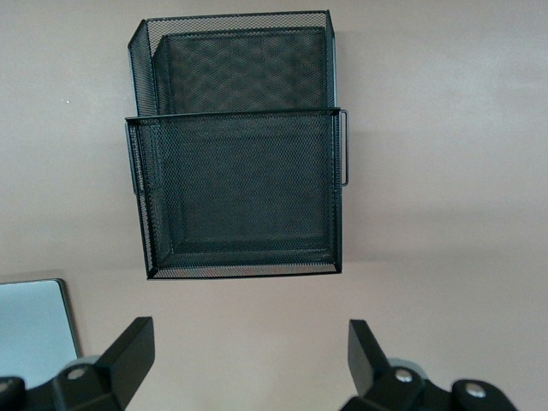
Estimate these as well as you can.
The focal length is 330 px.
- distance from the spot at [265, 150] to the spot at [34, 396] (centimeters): 45.4
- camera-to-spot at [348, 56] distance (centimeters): 50.2
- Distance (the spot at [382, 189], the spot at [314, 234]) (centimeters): 13.2
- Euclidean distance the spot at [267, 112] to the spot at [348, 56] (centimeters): 21.4
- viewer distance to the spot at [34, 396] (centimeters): 10.2
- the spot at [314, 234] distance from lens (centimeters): 54.9
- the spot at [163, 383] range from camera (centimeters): 62.1
